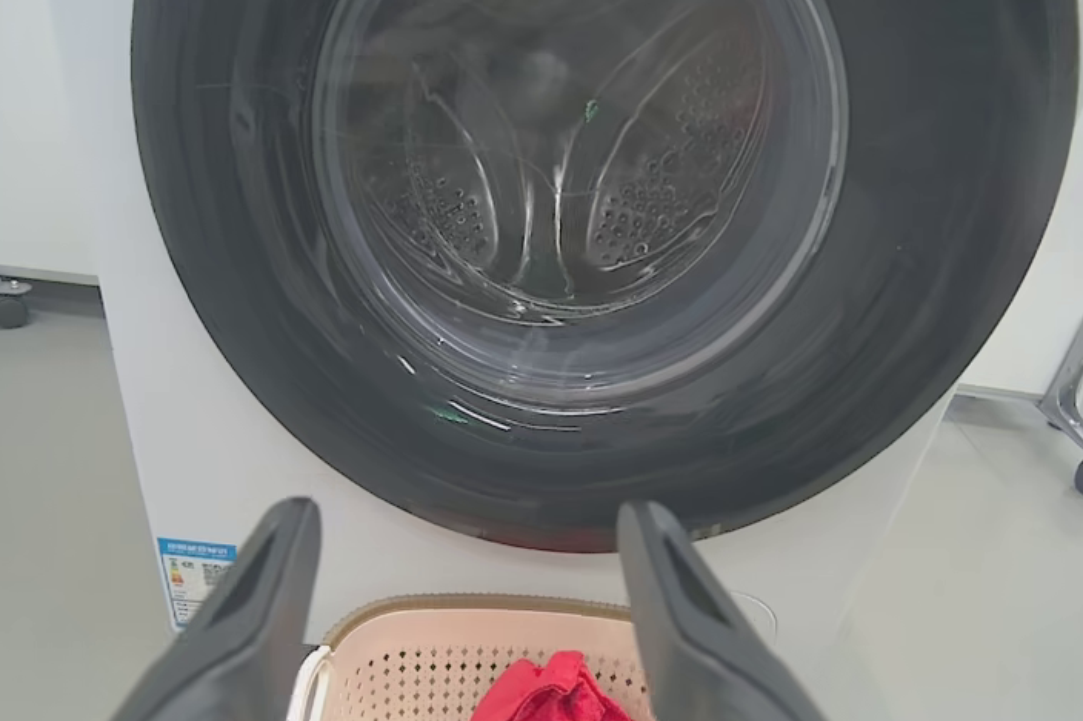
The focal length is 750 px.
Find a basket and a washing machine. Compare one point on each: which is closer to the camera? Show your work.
Basket: pixel (397, 675), depth ≈ 58.1 cm
Washing machine: pixel (576, 137), depth ≈ 45.2 cm
Compare the depths: 45.2 < 58.1
Answer: washing machine
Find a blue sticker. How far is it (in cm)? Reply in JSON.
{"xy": [193, 560], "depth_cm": 61.1}
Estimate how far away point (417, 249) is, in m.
0.490
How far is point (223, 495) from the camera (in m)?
0.572
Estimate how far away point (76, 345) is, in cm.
115.4
